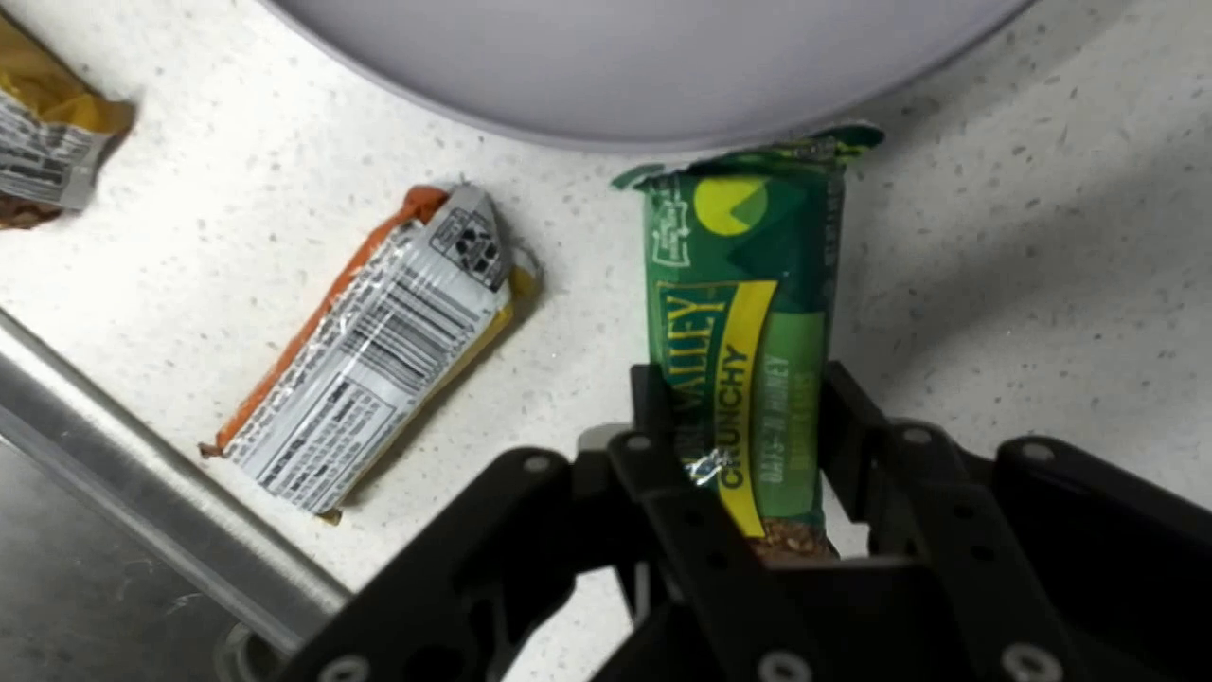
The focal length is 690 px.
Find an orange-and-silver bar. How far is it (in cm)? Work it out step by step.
Pixel: (369, 351)
Edges: (262, 487), (496, 213)
Apparent size = √((496 − 262)² + (487 − 213)²) = 360 px
Actual size ≈ 10.7 cm
Distance = focal length × actual size / apparent size = 690 × 10.7 / 360 = 20.5 cm
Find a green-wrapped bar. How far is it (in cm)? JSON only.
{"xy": [729, 247], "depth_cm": 14.0}
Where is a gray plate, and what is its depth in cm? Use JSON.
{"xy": [644, 66], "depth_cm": 17.5}
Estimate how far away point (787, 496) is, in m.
0.156
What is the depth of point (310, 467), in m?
0.202
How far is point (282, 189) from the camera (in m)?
0.200
